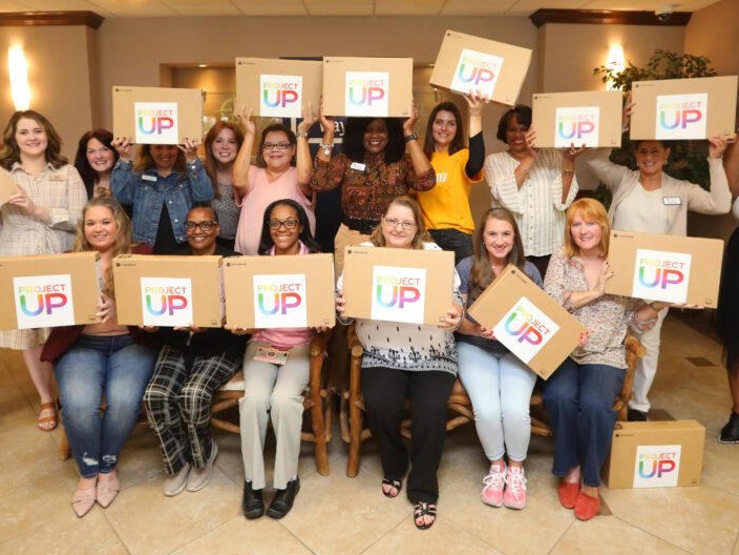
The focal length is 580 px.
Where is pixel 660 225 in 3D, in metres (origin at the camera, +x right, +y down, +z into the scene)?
(1.34, -0.24, 2.65)

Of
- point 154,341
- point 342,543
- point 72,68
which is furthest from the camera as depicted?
point 72,68

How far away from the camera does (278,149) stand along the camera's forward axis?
9.21ft

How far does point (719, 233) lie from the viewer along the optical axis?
177 inches

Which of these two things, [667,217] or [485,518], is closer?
[485,518]

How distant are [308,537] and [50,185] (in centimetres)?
191

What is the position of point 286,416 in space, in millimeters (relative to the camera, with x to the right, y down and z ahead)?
(-321, 536, 2227)

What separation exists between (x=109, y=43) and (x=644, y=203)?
515cm

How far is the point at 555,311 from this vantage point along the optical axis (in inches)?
83.6

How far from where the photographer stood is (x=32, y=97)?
555cm

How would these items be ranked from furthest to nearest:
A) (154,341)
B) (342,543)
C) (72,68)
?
(72,68) → (154,341) → (342,543)

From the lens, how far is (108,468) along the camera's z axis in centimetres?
230

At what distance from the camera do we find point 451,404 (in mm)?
2322

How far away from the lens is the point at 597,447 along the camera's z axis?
7.27 feet

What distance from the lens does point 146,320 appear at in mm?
2160

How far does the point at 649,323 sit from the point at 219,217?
2.03 meters

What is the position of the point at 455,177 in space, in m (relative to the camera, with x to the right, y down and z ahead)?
(0.41, -0.48, 2.77)

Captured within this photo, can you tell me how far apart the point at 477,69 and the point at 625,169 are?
0.93 metres

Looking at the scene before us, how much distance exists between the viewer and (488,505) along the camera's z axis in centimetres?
225

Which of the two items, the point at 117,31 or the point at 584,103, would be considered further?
the point at 117,31

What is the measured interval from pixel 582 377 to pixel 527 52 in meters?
1.36

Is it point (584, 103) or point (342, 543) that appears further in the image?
point (584, 103)

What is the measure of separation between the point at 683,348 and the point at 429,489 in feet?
9.20
